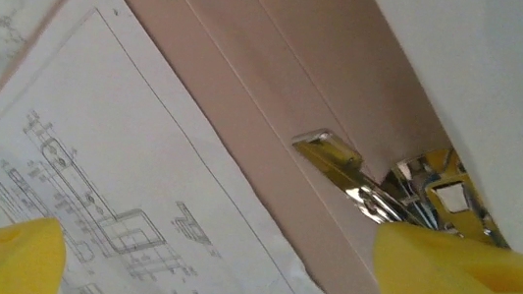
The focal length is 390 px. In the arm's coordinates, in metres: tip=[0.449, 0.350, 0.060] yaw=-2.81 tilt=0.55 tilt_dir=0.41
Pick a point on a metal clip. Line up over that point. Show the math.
Metal clip: at (339, 160)
Going straight down, the gripper lands at: (285, 153)
Offset right in the image ≈ 0.018 m
Offset up in the image ≈ 0.006 m
Image right, in the arm's axes = (cos(yaw), sin(yaw)) = (cos(-2.81), sin(-2.81)) = (-0.946, -0.326)
Image up, in the arm's axes = (-sin(yaw), cos(yaw)) = (0.326, -0.946)
Move = offset right * image right + offset up * image up = 0.018 * (-0.946, -0.326) + 0.006 * (0.326, -0.946) = (-0.015, -0.012) m
Goal = tip + move = (0.449, 0.350) + (-0.015, -0.012) = (0.434, 0.338) m
Distance to move = sqrt((-0.015)^2 + (-0.012)^2) = 0.019 m
Lined up already (within 0.02 m)? 0.019 < 0.02, so yes
